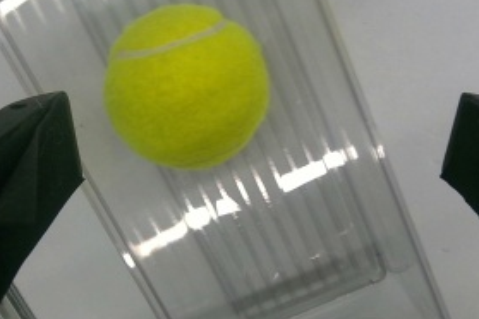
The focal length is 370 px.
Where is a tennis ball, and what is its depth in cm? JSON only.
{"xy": [186, 83], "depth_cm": 14.5}
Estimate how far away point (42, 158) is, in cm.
7.4
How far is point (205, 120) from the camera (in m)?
0.150
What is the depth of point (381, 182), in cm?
20.7
